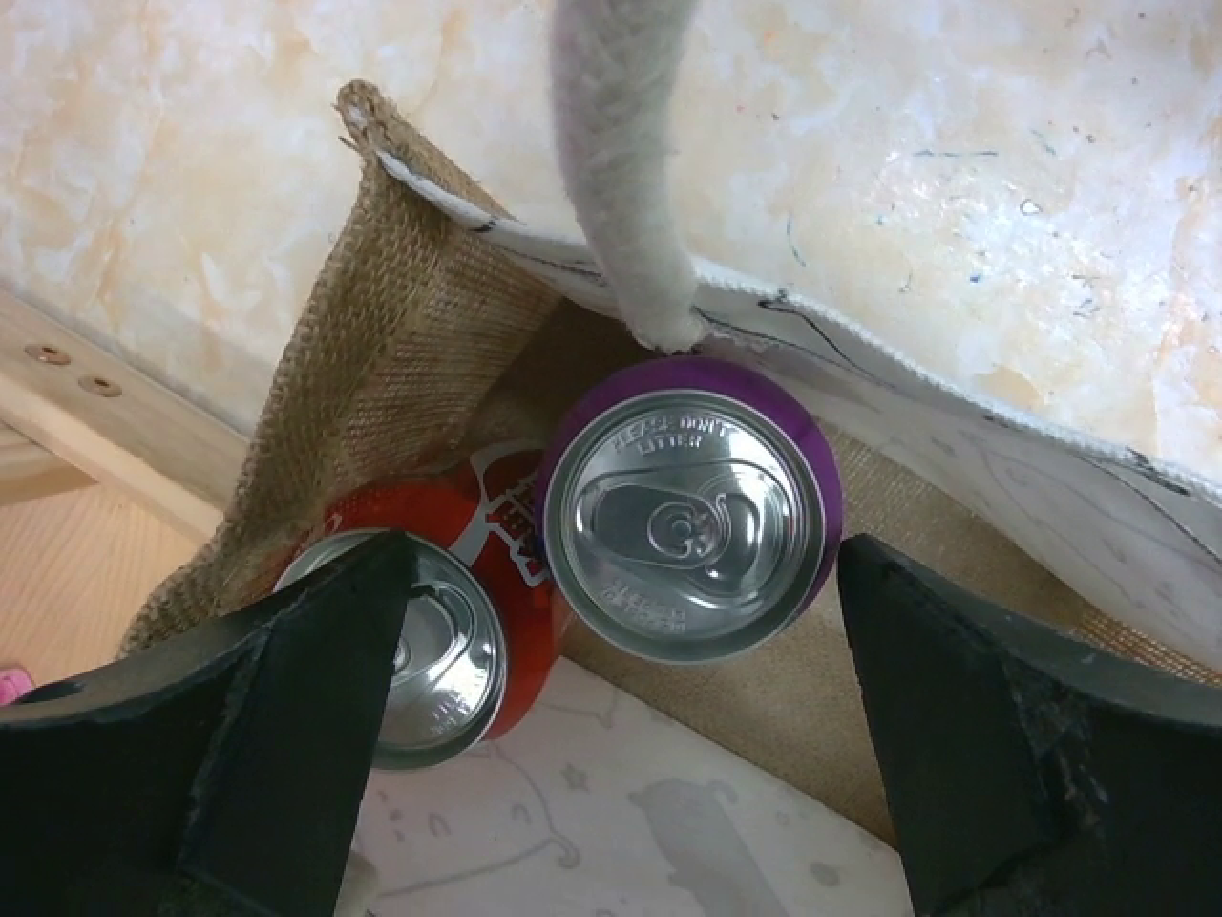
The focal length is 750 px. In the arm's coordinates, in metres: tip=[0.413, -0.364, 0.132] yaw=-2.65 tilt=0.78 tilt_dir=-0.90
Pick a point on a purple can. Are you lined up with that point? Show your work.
Purple can: pixel (688, 522)
Spot straight below the gripper: (625, 555)
Offset right in the image: about 0.012 m
Offset up in the image: about 0.008 m
Image right, in the arm's axes = (cos(yaw), sin(yaw)) = (cos(-2.65), sin(-2.65)) = (-0.882, -0.472)
Image up, in the arm's axes = (-sin(yaw), cos(yaw)) = (0.472, -0.882)
Move = offset right * image right + offset up * image up = 0.012 * (-0.882, -0.472) + 0.008 * (0.472, -0.882) = (-0.007, -0.013) m
Target = tip + move = (0.413, -0.364) + (-0.007, -0.013) = (0.406, -0.377) m
Distance to move = sqrt((-0.007)^2 + (-0.013)^2) = 0.015 m
Lined up (within 0.02 m)? 0.015 < 0.02, so yes
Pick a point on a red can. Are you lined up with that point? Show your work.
Red can: pixel (411, 633)
Spot straight below the gripper: (625, 555)
Offset right in the image: about -0.043 m
Offset up in the image: about -0.017 m
Image right, in the arm's axes = (cos(yaw), sin(yaw)) = (cos(-2.65), sin(-2.65)) = (-0.882, -0.472)
Image up, in the arm's axes = (-sin(yaw), cos(yaw)) = (0.472, -0.882)
Move = offset right * image right + offset up * image up = -0.043 * (-0.882, -0.472) + (-0.017) * (0.472, -0.882) = (0.030, 0.035) m
Target = tip + move = (0.413, -0.364) + (0.030, 0.035) = (0.443, -0.329) m
Distance to move = sqrt(0.030^2 + 0.035^2) = 0.046 m
Lined up (within 0.02 m)? 0.046 >= 0.02, so no
